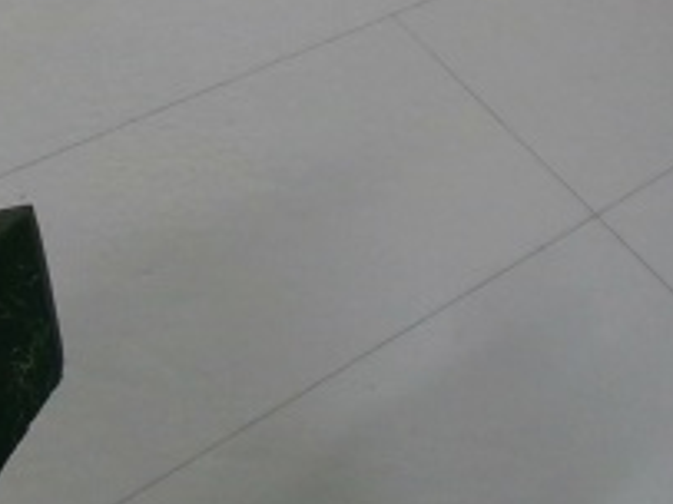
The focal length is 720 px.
Please report the distance between the lens and the surface at (111,319).
Approx. 0.169 meters
How much distance separates the camera from the surface at (551,18)?
Approx. 0.234 meters
From where the camera is, is the surface at (183,38) the more distant one compared to the surface at (475,343)? Return a boolean.
True
Which is the more faraway one, the surface at (542,449) or the surface at (462,256)?
The surface at (462,256)
Range to the surface at (164,140)?
Approx. 0.200 meters
How far would I have to move to get from the surface at (111,319) to the surface at (462,256) in a straight line?
Approx. 0.086 meters
How far from the surface at (475,343) is the surface at (551,18)?
Approx. 0.123 meters
